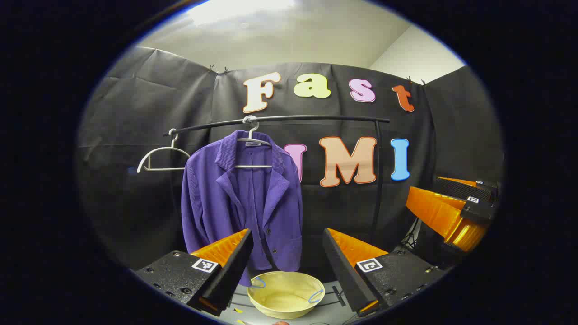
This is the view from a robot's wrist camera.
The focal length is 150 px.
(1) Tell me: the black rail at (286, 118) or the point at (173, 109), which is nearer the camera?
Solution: The black rail at (286, 118) is nearer the lens.
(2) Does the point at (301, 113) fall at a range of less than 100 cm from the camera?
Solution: Yes
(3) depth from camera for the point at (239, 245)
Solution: It's roughly 10.4 cm from the lens.
